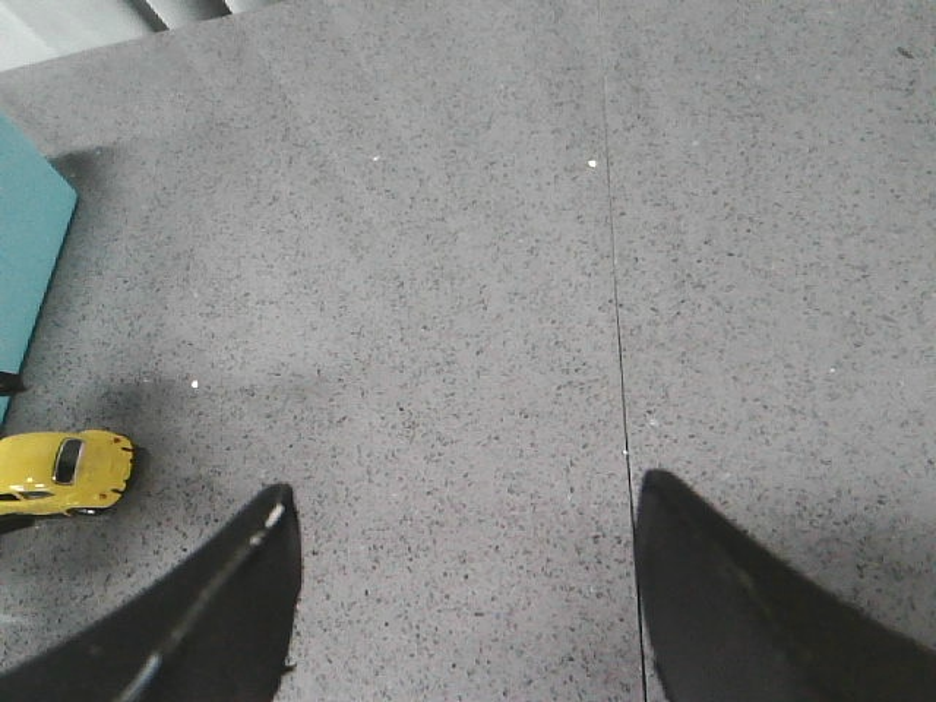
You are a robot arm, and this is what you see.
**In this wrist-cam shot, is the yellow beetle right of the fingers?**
no

